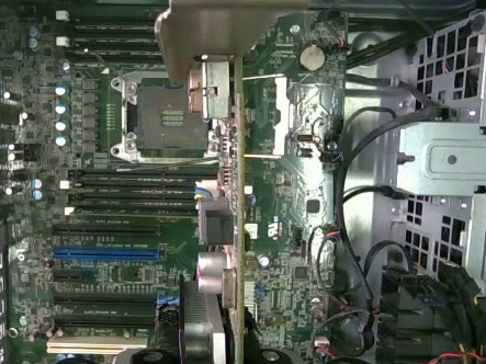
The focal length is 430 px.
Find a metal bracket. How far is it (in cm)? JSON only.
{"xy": [445, 159], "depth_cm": 28.1}
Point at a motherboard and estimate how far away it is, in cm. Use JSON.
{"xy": [102, 170], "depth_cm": 36.3}
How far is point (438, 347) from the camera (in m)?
0.30
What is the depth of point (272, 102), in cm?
35.8
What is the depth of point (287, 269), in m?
0.37
